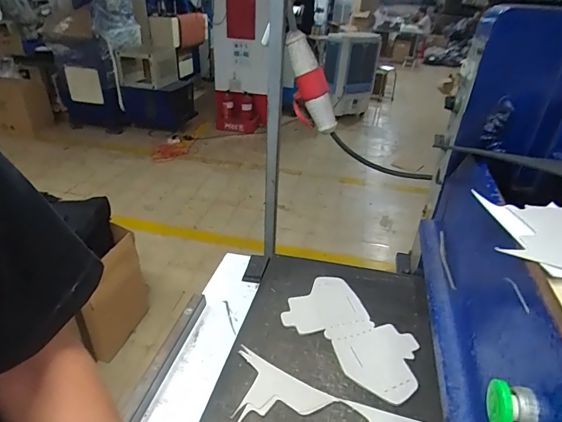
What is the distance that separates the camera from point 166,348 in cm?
65.6

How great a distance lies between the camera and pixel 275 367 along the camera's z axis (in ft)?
2.018

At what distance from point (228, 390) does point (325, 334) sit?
19.6cm

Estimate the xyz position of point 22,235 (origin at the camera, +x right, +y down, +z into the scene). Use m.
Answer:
(-0.210, 0.020, 0.303)

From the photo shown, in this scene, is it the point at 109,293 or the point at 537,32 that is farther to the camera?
the point at 109,293

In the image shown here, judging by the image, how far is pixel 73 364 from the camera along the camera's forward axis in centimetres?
35.5

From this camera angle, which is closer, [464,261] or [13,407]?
[13,407]

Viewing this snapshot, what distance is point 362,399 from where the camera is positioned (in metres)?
0.568

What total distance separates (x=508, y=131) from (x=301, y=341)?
51.2 cm

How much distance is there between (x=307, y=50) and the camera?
87.9 centimetres

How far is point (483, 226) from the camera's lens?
0.451 meters

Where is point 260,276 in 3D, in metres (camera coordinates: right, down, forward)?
(-0.046, 0.149, 0.847)

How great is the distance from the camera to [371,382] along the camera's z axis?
589mm

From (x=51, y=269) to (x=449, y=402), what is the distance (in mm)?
445

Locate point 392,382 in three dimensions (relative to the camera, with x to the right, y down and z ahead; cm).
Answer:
(17.5, 27.1, 58.9)

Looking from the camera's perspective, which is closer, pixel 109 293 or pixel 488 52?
pixel 488 52

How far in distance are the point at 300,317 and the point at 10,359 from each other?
0.466 meters

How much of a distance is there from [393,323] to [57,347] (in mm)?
560

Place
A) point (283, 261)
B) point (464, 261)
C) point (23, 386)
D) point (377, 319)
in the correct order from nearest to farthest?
point (23, 386), point (464, 261), point (377, 319), point (283, 261)

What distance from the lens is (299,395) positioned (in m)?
0.572

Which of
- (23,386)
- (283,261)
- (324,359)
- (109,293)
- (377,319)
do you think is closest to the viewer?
(23,386)

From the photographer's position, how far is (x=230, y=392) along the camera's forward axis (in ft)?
1.912

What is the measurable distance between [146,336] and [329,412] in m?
1.782
